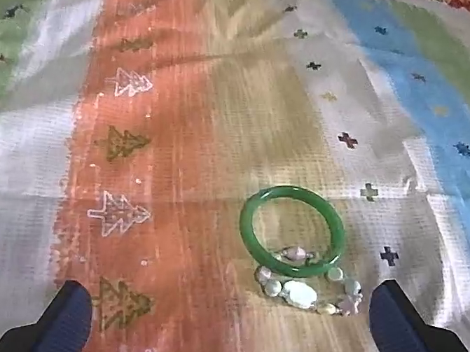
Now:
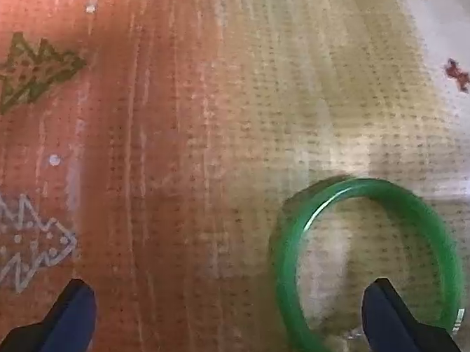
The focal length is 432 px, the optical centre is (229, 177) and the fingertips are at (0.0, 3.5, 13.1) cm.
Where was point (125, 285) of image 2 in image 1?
[174, 231]
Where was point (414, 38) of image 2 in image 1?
[320, 123]
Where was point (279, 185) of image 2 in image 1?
[244, 191]
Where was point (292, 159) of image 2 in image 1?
[250, 180]
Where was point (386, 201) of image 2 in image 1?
[299, 198]
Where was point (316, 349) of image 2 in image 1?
[264, 259]
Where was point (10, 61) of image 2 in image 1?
[109, 138]
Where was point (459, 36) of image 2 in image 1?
[353, 119]
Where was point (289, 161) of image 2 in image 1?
[248, 180]
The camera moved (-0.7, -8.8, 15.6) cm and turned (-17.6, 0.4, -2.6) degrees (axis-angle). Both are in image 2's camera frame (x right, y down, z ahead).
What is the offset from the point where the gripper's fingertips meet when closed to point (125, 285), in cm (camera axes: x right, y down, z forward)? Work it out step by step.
Same point in image 1: (174, 231)
Lens distortion: small
With the camera's turn undone = (174, 231) rotated by (17.6, -0.4, 2.6) degrees = (171, 94)
Shift in y = 94 - 285 = -191 px
Pixels from centre = 94 - 177 = -83 px
Depth = (focal length * move down - pixels from centre * move ahead) / shift = (432 * (-8.8) - (-83) * 15.6) / (-191) = (-3801.6 - (-1294.8)) / (-191) = -2506.8 / (-191) = 13.1 cm
Right of the camera ≈ -3.3 cm
Down from the camera ≈ 3.4 cm
Offset = (right, down, depth) - fingertips = (-3.3, 3.4, 13.1) - (0.0, 3.5, 13.1) = (-3.3, -0.1, 0.0) cm
Between the fingers? maybe
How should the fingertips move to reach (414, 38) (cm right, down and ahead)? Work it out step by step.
Same point in image 1: (320, 123)
Lens distortion: too large to triangulate
Depth ≈ 19.1 cm
Right of the camera ≈ 9.1 cm
Down from the camera ≈ -6.8 cm
Offset = (right, down, depth) - fingertips = (9.1, -6.8, 19.1) - (0.0, 3.5, 13.1) = (9.1, -10.3, 6.0) cm
Between the fingers? no
